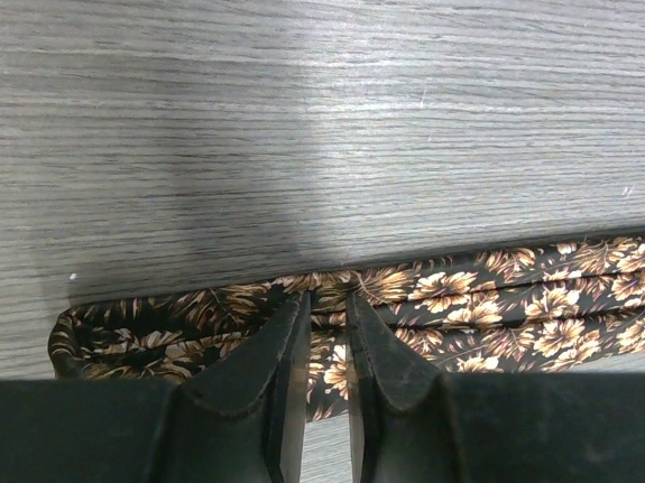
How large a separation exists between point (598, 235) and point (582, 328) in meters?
0.043

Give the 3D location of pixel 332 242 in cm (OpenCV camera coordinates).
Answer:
(0.3, 0.0, 14.2)

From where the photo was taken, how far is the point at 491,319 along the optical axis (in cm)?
18.1

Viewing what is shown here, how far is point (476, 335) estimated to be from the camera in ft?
0.584

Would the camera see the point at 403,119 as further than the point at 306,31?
Yes

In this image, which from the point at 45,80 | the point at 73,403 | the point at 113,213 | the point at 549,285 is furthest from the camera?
the point at 549,285

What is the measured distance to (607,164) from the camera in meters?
0.163

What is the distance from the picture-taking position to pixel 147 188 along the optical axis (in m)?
0.114

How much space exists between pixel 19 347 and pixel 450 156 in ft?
0.417

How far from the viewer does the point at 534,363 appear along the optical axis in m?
0.204

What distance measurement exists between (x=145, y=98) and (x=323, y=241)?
2.42 inches

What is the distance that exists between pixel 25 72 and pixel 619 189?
0.184 m

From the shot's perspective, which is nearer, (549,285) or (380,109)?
(380,109)

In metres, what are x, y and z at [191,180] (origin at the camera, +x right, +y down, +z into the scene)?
(-0.031, -0.014, 0.116)

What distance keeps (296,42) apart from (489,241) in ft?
0.318

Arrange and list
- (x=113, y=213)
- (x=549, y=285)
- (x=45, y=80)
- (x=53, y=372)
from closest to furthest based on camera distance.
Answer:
(x=45, y=80) < (x=113, y=213) < (x=53, y=372) < (x=549, y=285)

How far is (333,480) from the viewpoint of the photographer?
22.5 centimetres

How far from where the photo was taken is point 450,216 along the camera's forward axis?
152 mm

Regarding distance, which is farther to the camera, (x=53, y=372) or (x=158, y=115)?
(x=53, y=372)

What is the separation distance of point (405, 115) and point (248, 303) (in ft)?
0.222

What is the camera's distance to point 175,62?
100 millimetres

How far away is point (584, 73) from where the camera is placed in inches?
5.40

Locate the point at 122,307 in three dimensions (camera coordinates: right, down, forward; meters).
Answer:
(-0.052, 0.017, 0.128)
